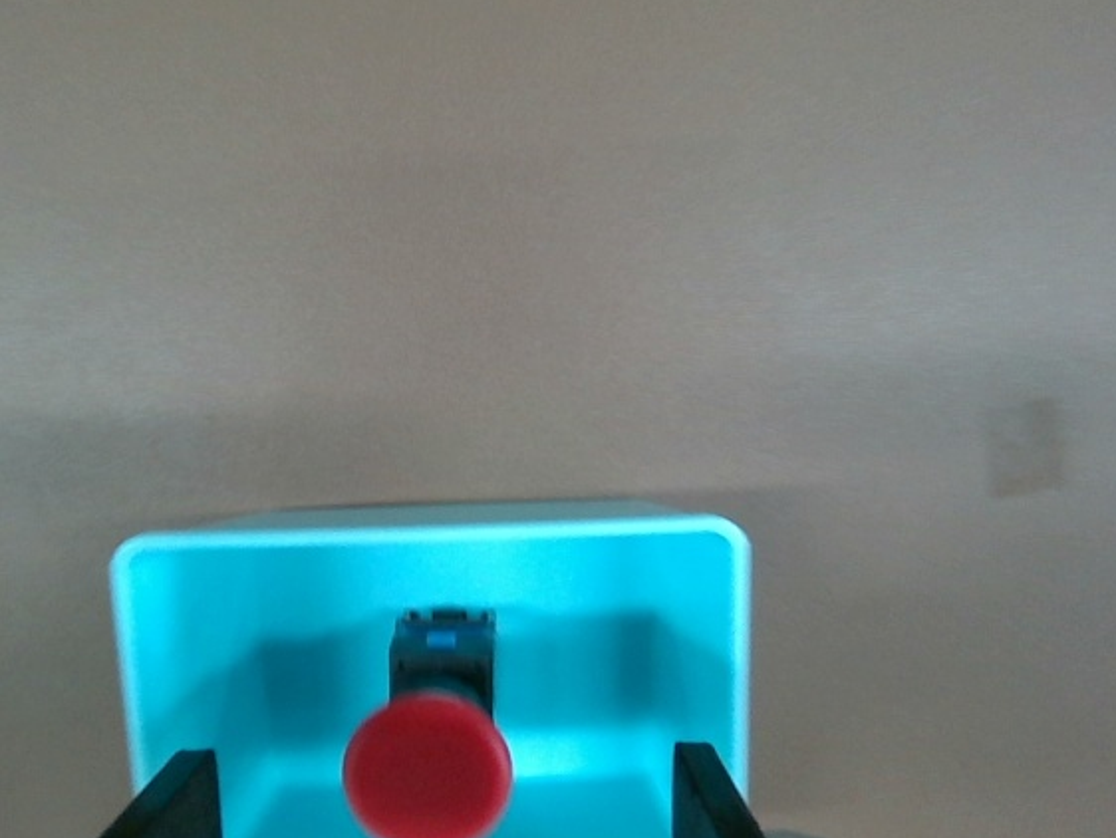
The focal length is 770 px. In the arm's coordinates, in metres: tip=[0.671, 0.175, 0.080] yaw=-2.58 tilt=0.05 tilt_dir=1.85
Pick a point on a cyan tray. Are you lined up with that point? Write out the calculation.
Cyan tray: at (435, 557)
Going straight down, the gripper lands at: (451, 756)
Error right in the image ≈ -0.011 m
Error up in the image ≈ 0.024 m
Image right, in the arm's axes = (cos(yaw), sin(yaw)) = (cos(-2.58), sin(-2.58)) = (-0.846, -0.533)
Image up, in the arm's axes = (-sin(yaw), cos(yaw)) = (0.533, -0.846)
Move = error right · image right + error up · image up = -0.011 · (-0.846, -0.533) + 0.024 · (0.533, -0.846) = (0.022, -0.014) m
Target = tip + move = (0.671, 0.175) + (0.022, -0.014) = (0.693, 0.161) m
Length of the move = √(0.022² + (-0.014)²) = 0.026 m
Lined up (within 0.02 m)? 0.026 ≥ 0.02, so no
